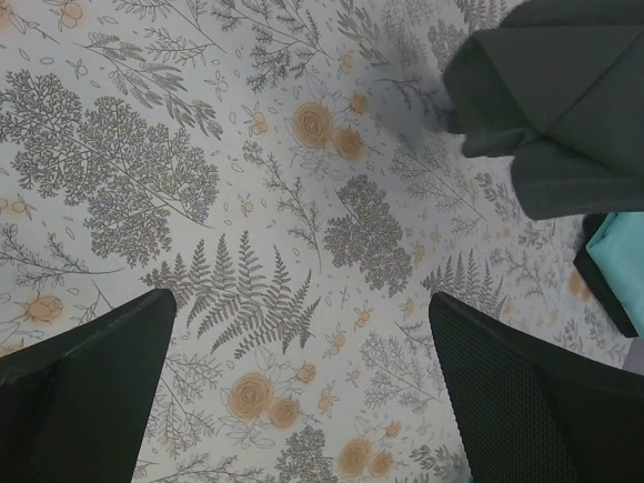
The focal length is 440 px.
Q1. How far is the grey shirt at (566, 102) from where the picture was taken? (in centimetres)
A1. Approximately 26.5 centimetres.

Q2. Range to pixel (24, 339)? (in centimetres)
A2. Approximately 26.7 centimetres.

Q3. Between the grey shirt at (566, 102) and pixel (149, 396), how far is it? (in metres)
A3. Approximately 0.273 metres.

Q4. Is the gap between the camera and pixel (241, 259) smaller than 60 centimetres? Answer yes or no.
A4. Yes.

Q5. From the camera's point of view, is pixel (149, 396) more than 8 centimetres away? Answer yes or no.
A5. Yes.

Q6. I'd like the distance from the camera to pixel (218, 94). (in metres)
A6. Approximately 0.328 metres.

